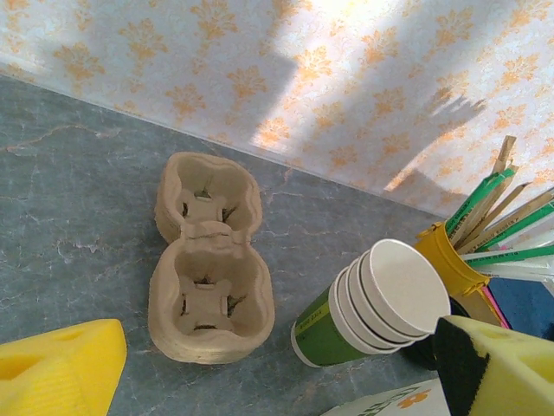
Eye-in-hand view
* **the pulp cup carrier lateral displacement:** 6.6 centimetres left
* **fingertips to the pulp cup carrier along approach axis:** 20.1 centimetres
